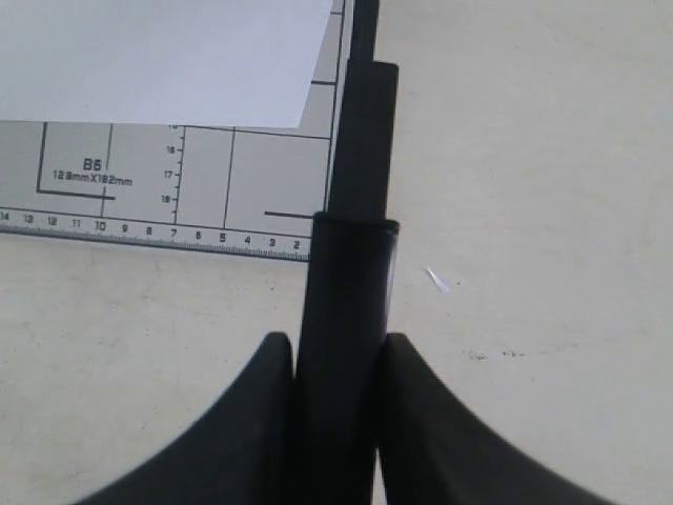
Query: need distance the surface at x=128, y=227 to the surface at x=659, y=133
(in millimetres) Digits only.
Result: 244
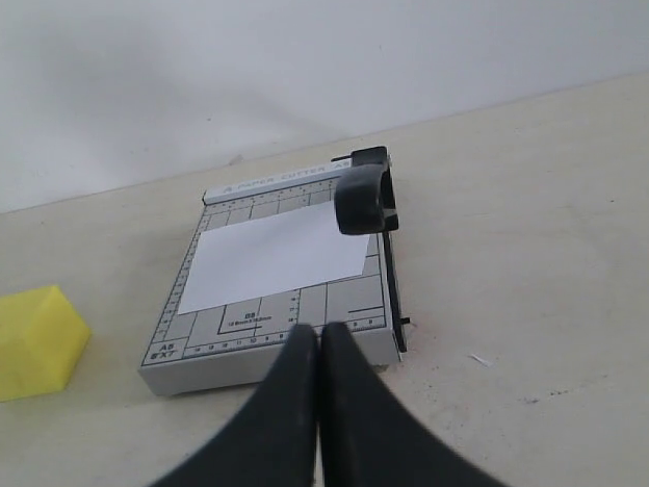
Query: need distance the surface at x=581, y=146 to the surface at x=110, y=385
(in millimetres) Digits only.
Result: 473
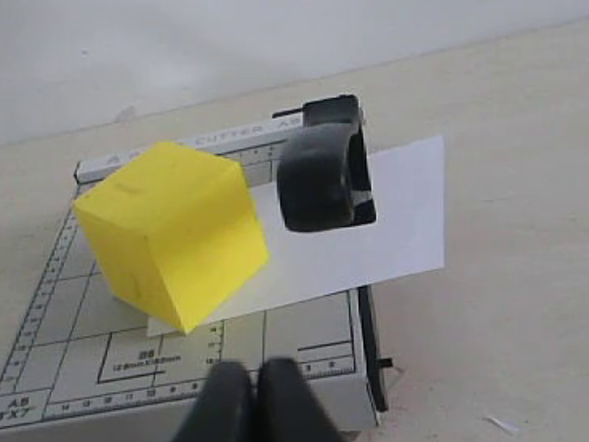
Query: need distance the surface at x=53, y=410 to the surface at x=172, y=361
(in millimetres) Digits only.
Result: 57
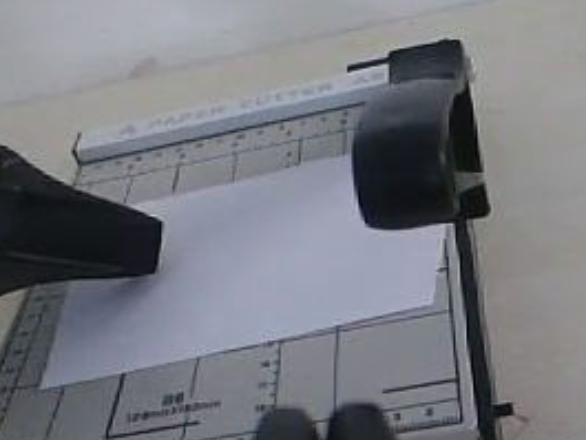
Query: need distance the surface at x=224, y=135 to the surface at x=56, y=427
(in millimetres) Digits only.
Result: 174
